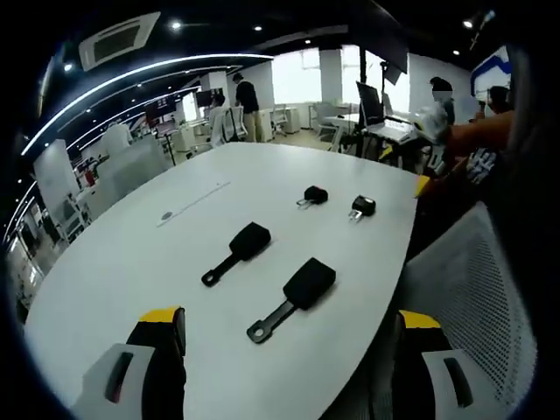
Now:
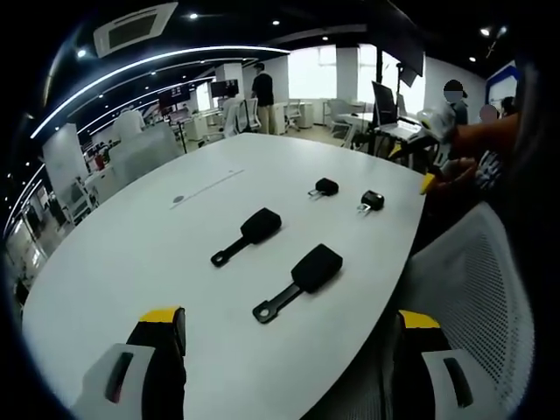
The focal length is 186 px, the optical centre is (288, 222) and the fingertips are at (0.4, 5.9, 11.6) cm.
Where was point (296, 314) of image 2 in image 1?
[291, 331]
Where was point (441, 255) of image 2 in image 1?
[437, 259]
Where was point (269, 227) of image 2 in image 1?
[258, 243]
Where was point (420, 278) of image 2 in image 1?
[417, 282]
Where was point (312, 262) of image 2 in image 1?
[305, 277]
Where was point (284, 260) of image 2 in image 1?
[276, 276]
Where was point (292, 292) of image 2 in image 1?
[286, 310]
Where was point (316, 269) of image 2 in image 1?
[309, 285]
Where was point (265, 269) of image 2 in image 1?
[257, 285]
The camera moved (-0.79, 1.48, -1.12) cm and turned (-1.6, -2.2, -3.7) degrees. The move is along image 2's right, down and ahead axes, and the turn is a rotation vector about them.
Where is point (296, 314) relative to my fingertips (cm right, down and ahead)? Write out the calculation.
Match in image 1: (291, 331)
Lens distortion: too large to triangulate
Estimated depth ≈ 24.0 cm
Right of the camera ≈ 1.1 cm
Down from the camera ≈ 13.0 cm
From the fingertips = (right, down, depth) - fingertips = (1.1, 13.0, 24.0) - (0.4, 5.9, 11.6) = (0.7, 7.1, 12.4) cm
Between the fingers? no
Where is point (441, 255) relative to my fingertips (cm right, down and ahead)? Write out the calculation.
Match in image 1: (437, 259)
Lens distortion: too large to triangulate
Estimated depth ≈ 21.4 cm
Right of the camera ≈ 23.9 cm
Down from the camera ≈ 5.1 cm
From the fingertips = (right, down, depth) - fingertips = (23.9, 5.1, 21.4) - (0.4, 5.9, 11.6) = (23.5, -0.8, 9.8) cm
Between the fingers? no
